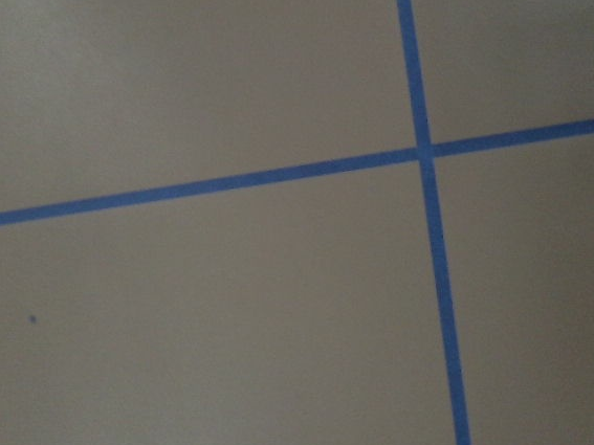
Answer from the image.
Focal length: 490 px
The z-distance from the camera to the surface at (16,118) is 36.8 centimetres.
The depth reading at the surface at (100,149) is 36.3 centimetres.
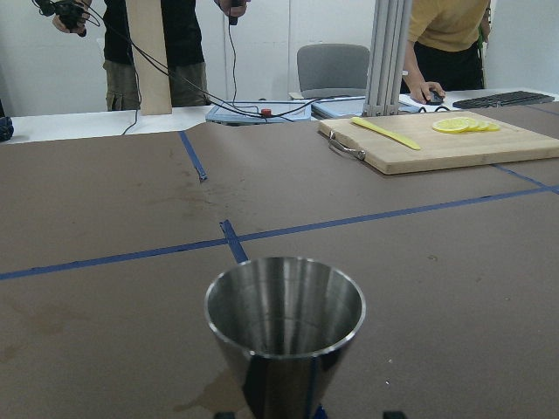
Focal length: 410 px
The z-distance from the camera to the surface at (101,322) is 28.2 centimetres.
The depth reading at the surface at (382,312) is 29.4 centimetres.
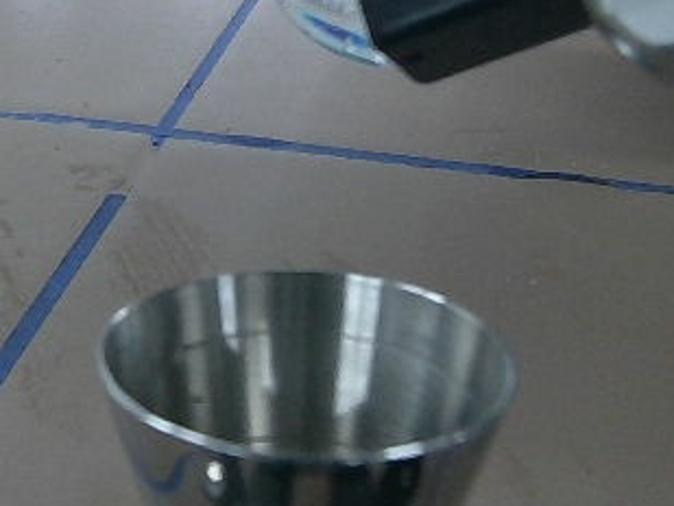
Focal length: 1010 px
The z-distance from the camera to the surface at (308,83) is 64.2 centimetres.
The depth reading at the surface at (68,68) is 65.1 centimetres.
